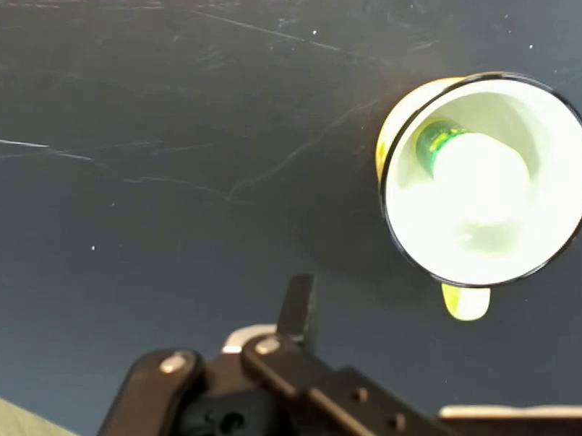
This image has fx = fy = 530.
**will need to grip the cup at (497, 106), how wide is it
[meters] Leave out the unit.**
0.094

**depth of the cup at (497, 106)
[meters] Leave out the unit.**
0.248

